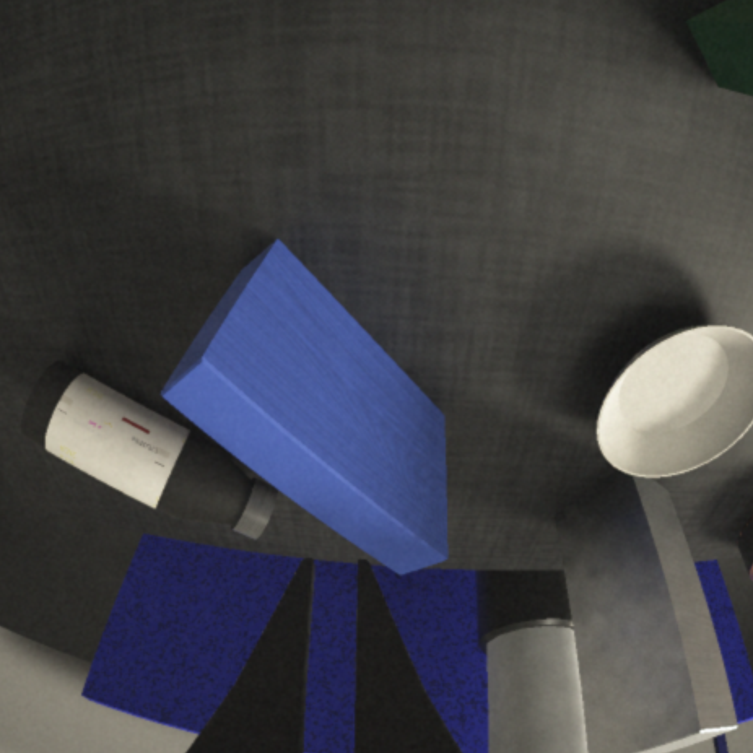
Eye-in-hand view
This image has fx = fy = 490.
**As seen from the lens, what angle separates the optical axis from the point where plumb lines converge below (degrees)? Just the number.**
38

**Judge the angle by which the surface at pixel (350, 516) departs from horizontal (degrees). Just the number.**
0

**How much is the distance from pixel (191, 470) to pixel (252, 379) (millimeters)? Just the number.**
111

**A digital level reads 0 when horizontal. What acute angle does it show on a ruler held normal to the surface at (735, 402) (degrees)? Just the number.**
44

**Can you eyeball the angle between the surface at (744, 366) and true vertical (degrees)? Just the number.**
45

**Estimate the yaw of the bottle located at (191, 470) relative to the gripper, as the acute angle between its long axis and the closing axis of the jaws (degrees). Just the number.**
31

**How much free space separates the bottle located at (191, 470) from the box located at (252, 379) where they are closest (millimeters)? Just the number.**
68

